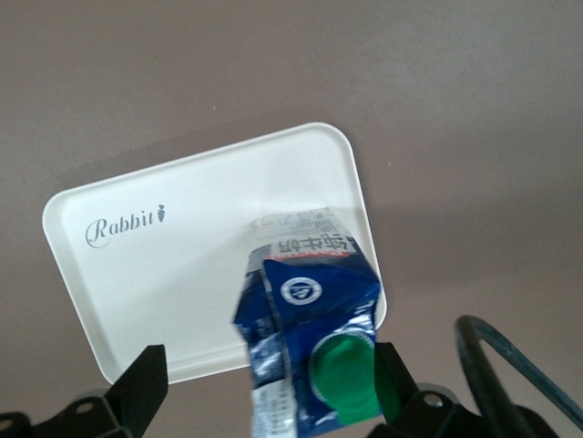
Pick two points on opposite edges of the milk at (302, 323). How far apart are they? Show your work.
Real size ≈ 6.5 cm
Opposite edges: (233, 324), (374, 322)
Size in the image = √((374 − 233)² + (324 − 322)²) = 141 px
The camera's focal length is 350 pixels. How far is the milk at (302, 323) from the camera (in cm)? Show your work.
Distance = focal length × real size ÷ size in the image = 350 × 6.5 ÷ 141 = 16.1 cm
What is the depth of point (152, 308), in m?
0.361
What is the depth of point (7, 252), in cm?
35.6
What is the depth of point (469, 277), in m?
0.359
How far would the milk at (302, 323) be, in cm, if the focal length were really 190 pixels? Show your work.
Distance = focal length × real size ÷ size in the image = 190 × 6.5 ÷ 141 = 8.8 cm
